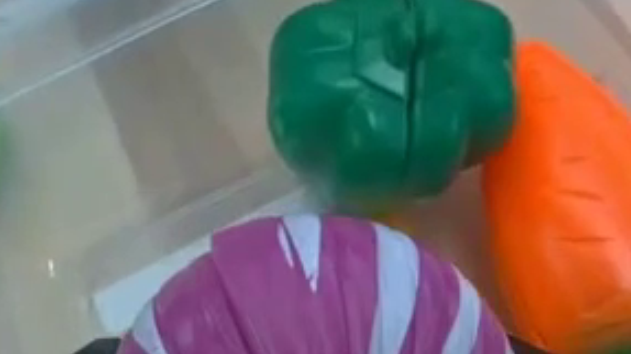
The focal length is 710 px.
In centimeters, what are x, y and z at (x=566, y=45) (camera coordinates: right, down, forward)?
(6.3, -3.3, 19.3)

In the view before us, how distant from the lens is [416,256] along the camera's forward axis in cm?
8.4

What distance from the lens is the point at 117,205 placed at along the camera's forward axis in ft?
0.603

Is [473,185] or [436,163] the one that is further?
[473,185]

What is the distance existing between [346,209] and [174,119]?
0.068 m

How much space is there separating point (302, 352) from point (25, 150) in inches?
5.70

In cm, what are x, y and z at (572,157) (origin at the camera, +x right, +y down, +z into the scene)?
(4.8, -0.3, 14.1)

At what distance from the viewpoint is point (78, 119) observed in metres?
0.194

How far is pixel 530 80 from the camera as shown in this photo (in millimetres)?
150

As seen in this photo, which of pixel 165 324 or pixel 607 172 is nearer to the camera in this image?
pixel 165 324

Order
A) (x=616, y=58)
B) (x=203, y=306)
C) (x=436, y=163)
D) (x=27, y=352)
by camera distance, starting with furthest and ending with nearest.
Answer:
(x=616, y=58) > (x=27, y=352) > (x=436, y=163) > (x=203, y=306)

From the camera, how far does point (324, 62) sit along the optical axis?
5.34 inches

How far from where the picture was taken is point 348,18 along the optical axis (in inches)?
5.46

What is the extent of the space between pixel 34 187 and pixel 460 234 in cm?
11.1

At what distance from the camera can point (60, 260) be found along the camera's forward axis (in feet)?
0.587

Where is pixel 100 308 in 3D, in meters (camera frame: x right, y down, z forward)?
(-0.054, 0.033, 0.173)

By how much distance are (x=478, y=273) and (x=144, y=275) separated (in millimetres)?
81

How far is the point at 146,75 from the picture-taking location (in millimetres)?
197

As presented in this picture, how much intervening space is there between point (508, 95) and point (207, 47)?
92 mm

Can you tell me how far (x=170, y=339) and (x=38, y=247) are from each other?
119 mm

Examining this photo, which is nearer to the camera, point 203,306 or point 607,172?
point 203,306

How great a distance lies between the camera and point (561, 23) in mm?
195

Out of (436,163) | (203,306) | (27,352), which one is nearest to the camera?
(203,306)
